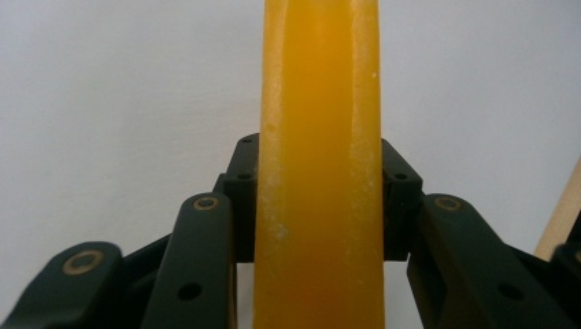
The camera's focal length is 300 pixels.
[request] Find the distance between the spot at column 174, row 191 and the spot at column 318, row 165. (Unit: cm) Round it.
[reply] 9cm
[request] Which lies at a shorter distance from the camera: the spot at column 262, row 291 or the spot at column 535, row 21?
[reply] The spot at column 262, row 291
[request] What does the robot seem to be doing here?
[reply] Gripping or picking up an object
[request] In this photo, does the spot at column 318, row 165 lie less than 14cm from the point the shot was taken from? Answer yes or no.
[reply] Yes
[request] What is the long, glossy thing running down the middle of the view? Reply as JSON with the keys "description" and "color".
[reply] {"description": "a long, smooth, bar-like object with pale specks on its surface", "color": "yellow-orange"}
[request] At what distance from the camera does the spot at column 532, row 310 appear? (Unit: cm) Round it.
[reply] 5cm
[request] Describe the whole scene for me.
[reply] A black gripper with jointed arms and round fasteners is seen up close over a plain, pale surface. A long yellow-orange object stretches down the middle, in front of the gripper's jaws. A strip of light tan material next to something dark shows at the right edge.
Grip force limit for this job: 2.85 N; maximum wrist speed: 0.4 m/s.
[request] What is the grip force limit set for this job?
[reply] The grip force limit is 2.85 N.
